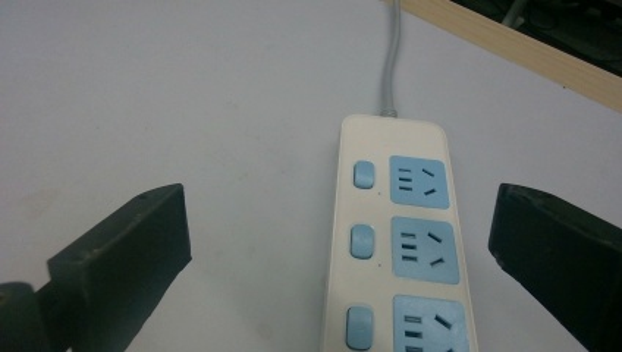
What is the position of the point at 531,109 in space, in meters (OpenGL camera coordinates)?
(0.188, 0.056, -0.269)

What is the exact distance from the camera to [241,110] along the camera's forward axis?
0.256m

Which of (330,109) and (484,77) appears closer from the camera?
(330,109)

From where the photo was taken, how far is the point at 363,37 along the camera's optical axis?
31.4 centimetres

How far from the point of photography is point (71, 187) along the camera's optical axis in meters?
0.213

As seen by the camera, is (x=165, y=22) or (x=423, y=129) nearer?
(x=423, y=129)

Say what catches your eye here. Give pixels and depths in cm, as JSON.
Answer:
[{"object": "smooth white power strip", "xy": [399, 235], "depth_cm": 17.2}]

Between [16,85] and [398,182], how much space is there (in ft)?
1.025

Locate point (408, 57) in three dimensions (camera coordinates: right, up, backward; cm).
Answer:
(9.2, 11.1, -29.9)

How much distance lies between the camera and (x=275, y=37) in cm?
30.9

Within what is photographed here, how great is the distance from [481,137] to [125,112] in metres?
0.282

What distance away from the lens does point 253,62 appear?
0.943 ft

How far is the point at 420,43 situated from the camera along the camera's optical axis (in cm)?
31.3

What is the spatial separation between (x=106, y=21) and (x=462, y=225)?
1.214 ft

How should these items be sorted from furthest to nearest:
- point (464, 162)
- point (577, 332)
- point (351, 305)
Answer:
1. point (464, 162)
2. point (351, 305)
3. point (577, 332)

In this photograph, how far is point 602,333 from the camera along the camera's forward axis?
0.066 metres

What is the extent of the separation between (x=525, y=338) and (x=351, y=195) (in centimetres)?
12.3

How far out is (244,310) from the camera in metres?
0.176
